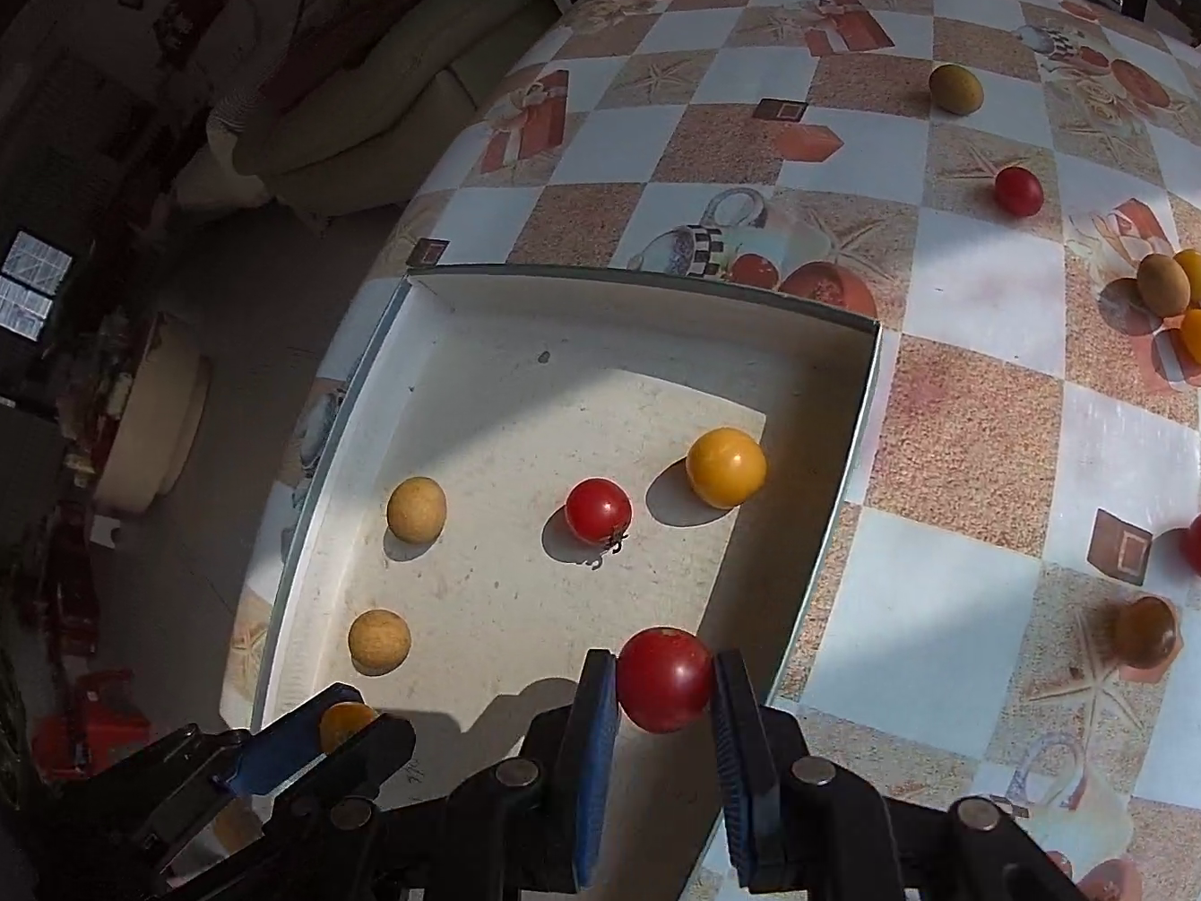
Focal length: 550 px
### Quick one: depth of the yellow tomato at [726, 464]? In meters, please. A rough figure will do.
0.16 meters

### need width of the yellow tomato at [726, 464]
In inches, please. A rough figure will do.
1 inch

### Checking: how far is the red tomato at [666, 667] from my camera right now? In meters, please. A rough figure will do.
0.11 meters

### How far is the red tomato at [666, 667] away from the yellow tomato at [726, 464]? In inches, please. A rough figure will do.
3 inches

